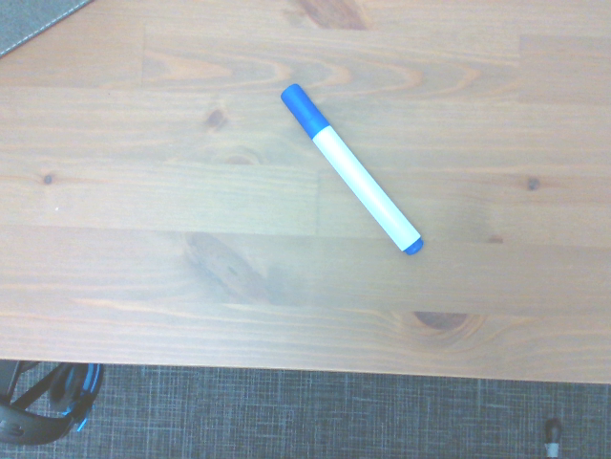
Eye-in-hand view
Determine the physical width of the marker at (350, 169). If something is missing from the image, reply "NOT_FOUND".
approx. 0.6 inches
